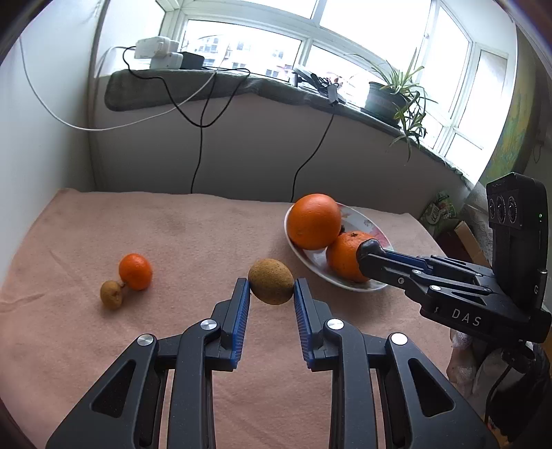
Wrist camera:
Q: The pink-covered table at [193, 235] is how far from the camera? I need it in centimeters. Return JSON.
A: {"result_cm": 25.6}
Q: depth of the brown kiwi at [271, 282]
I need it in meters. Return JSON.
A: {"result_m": 0.116}
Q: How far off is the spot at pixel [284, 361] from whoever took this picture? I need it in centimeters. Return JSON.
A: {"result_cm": 16.8}
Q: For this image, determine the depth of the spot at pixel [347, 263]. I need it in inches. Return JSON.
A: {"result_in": 8.8}
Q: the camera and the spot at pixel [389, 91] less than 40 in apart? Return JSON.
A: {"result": true}
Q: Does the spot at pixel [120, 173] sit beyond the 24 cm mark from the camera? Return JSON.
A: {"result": true}
